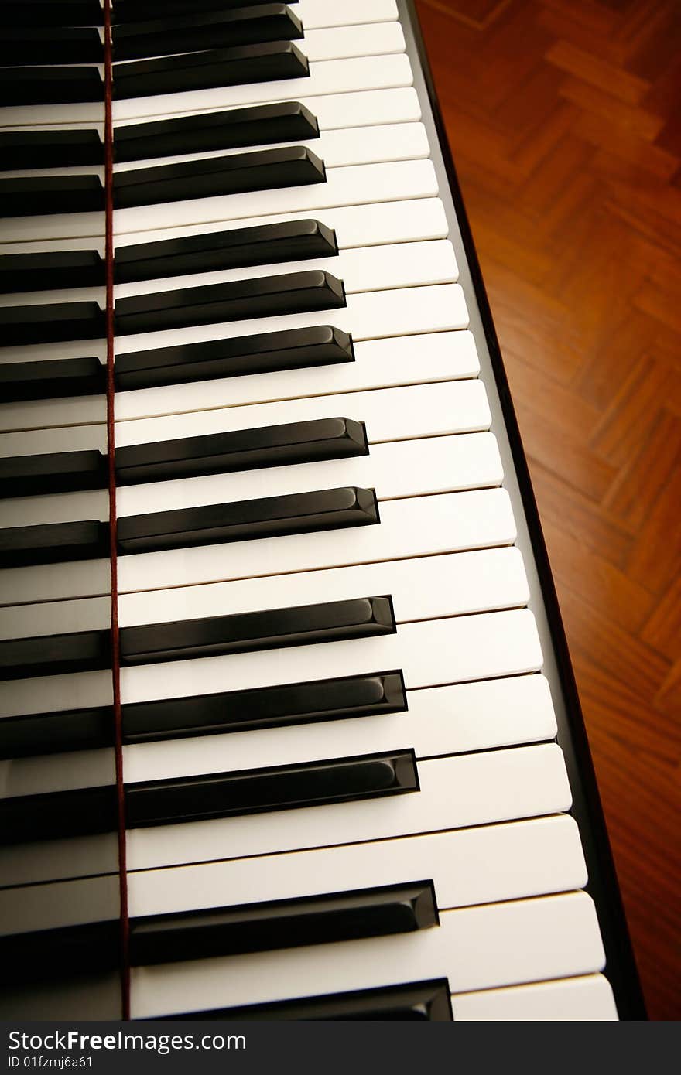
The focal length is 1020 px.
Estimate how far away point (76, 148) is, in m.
0.38
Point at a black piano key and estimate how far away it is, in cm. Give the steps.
Position in the image: (281, 925)
Endpoints: (130, 944), (433, 906)
Apparent size = √((433 - 130)² + (944 - 906)²) = 305 px
Real size ≈ 9.2 cm
Distance = focal length × real size / apparent size = 1020 × 9.2 / 305 = 30.8 cm
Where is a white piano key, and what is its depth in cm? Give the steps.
Position in the image: (389, 957)
Endpoints: (131, 992), (596, 931)
Apparent size = √((596 - 131)² + (992 - 931)²) = 469 px
Real size ≈ 14.2 cm
Distance = focal length × real size / apparent size = 1020 × 14.2 / 469 = 30.9 cm
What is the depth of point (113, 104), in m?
0.40
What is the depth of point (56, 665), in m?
0.32
